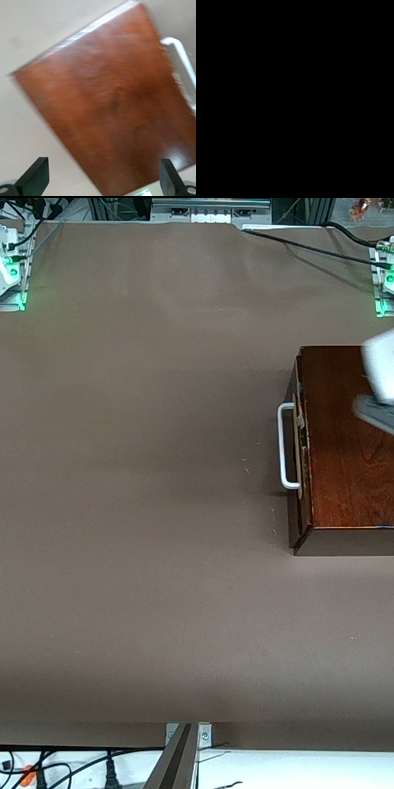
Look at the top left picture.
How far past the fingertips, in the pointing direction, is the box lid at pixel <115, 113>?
19.1 centimetres along the approach axis.
